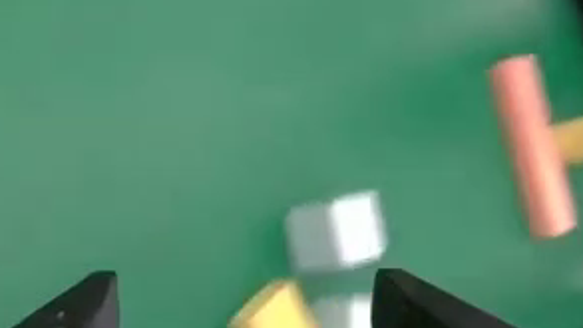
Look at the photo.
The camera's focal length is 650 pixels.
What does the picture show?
A blurry view of a green surface with a pale cube, a pink rod and some yellow pieces, with dark gripper fingers at the bottom edge.
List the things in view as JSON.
["white-grey cube", "partly hidden pale block", "yellow block-like object", "pink rod", "yellow-orange piece", "green surface", "dark gripper fingers"]
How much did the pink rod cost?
Can't tell from the photo.
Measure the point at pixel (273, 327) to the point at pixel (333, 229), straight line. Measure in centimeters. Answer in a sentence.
From the point at pixel (273, 327) to the point at pixel (333, 229) it is 5.1 cm.
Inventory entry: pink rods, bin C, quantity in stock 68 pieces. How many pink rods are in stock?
There are 68 pieces in stock.
